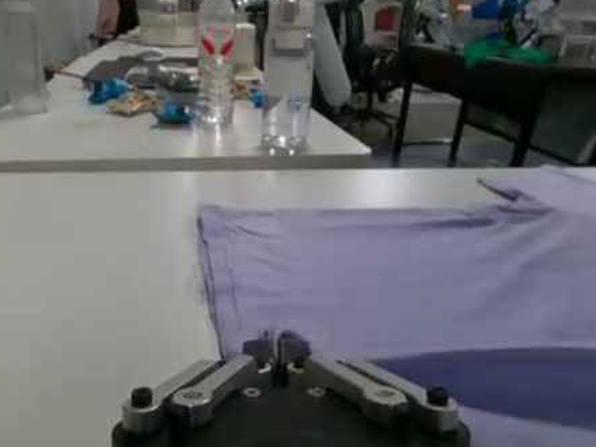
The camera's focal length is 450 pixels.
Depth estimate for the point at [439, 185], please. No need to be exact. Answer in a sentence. I'd estimate 55 cm.
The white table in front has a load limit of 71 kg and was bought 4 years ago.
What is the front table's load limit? 71 kg
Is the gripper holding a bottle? No, it isn't.
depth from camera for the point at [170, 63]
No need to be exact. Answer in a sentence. It's about 134 cm away.
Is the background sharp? No, the background looks soft and blurry.
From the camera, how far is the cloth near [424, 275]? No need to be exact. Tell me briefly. Somewhere near 36 cm.
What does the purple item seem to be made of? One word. Fabric
